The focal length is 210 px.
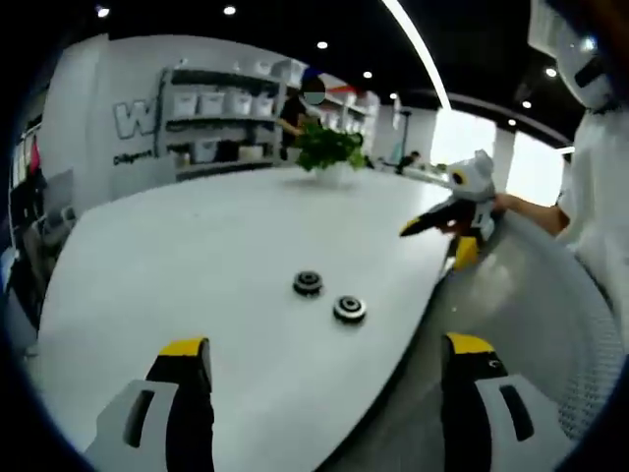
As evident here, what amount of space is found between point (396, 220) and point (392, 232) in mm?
112

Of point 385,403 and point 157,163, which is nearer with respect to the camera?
point 385,403

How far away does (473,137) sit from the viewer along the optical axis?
3244mm

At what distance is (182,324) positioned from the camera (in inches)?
8.16

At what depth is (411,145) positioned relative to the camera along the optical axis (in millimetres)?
4175

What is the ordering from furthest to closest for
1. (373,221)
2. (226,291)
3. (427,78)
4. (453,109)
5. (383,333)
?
(453,109) → (427,78) → (373,221) → (226,291) → (383,333)

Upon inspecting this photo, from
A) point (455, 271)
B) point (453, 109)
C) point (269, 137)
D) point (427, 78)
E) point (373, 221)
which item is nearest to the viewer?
point (455, 271)

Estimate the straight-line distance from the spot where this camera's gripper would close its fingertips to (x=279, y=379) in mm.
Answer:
109

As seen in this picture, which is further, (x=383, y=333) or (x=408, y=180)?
(x=408, y=180)

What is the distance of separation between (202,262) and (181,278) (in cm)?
5.7

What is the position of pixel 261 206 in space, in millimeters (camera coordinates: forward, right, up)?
(631, -186, 113)

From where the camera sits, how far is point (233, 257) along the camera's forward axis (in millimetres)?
360

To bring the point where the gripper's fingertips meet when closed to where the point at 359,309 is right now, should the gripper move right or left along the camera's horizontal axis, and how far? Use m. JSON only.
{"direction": "right", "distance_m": 0.045}

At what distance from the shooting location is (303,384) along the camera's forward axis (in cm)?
17.2

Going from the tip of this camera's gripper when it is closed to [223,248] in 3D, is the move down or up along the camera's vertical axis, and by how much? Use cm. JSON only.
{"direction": "up", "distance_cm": 4.6}

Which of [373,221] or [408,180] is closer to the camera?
[373,221]

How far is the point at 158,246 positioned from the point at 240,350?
32.4 cm

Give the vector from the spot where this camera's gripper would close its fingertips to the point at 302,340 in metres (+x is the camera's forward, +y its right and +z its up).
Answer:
(0.108, -0.026, -0.056)

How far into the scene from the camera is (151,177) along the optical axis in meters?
0.853

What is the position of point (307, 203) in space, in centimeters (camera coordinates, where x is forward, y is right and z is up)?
(69.5, -4.8, 13.1)

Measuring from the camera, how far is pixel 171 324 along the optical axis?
20.4 cm

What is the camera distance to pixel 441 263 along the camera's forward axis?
1.379ft

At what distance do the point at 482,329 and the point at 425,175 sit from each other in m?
3.486

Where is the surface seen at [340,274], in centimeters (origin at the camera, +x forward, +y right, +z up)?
(35.0, 3.2, -5.5)

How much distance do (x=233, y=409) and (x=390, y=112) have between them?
5.191 m

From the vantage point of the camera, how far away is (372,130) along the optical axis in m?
3.975

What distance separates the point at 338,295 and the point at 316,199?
50.2 cm
